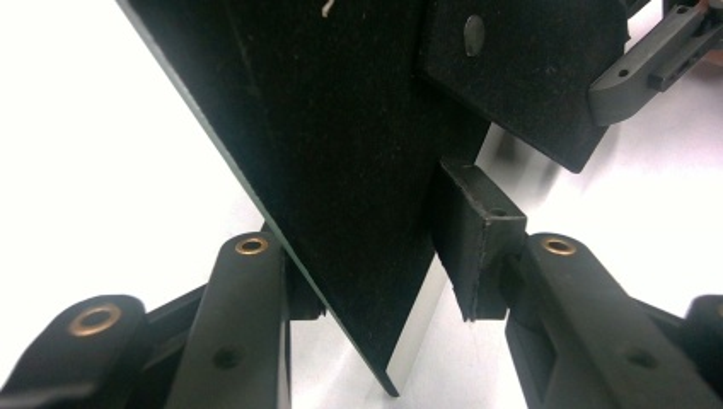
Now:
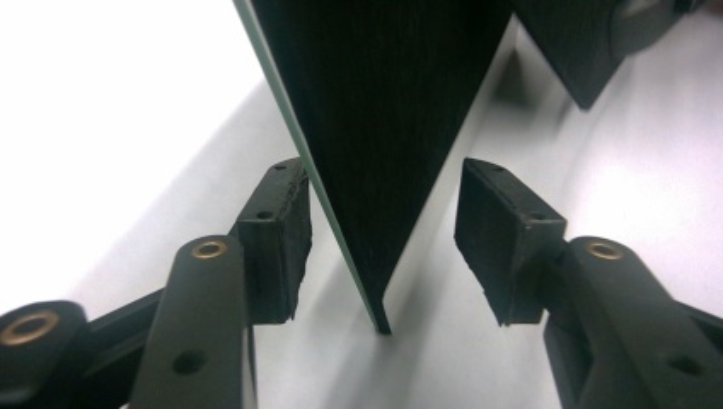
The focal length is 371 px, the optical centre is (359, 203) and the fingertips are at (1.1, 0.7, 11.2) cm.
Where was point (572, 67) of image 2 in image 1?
[549, 135]
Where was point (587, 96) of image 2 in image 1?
[574, 159]
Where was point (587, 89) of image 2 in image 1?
[573, 153]
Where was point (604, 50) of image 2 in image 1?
[587, 120]
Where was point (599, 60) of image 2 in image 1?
[584, 128]
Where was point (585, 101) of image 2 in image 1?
[572, 164]
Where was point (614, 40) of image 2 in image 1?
[595, 111]
